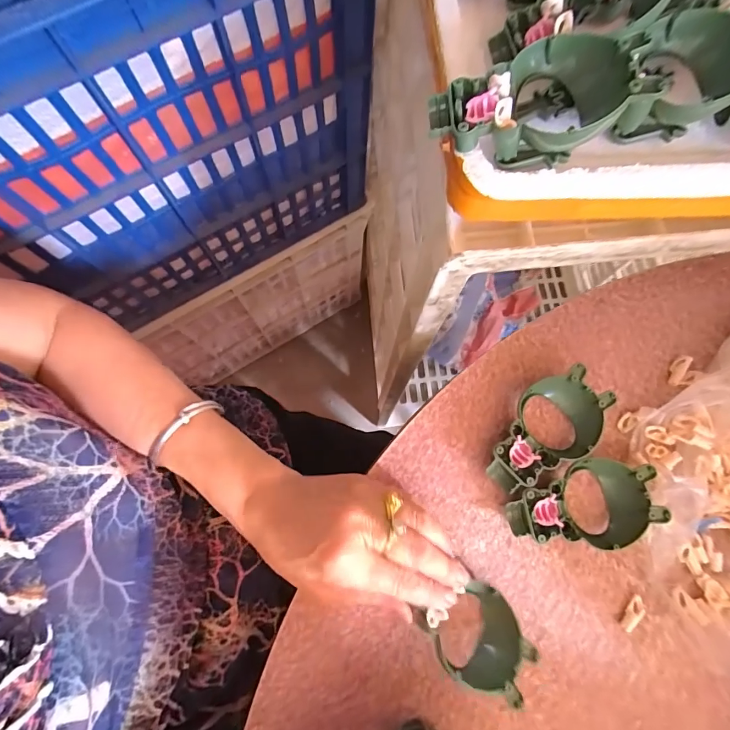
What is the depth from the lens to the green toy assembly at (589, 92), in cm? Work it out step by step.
Opposite edges: (443, 138), (630, 52)
Actual span across the view: about 10.3 cm
Apparent span = sqrt((630 - 443)^2 + (138 - 52)^2) = 206 px
Focal length: about 410 px
Distance = focal length * actual span / apparent span = 410 * 10.3 / 206 = 20.5 cm
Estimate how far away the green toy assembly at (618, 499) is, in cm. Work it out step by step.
Opposite edges: (509, 501), (668, 521)
Actual span across the view: about 11.4 cm
Apparent span = sqrt((668 - 509)^2 + (521 - 501)^2) = 160 px
Distance = focal length * actual span / apparent span = 410 * 11.4 / 160 = 29.2 cm
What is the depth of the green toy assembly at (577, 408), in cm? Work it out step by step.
Opposite edges: (585, 369), (488, 475)
Actual span across the view: about 10.6 cm
Apparent span = sqrt((585 - 488)^2 + (475 - 369)^2) = 144 px
Distance = focal length * actual span / apparent span = 410 * 10.6 / 144 = 30.2 cm
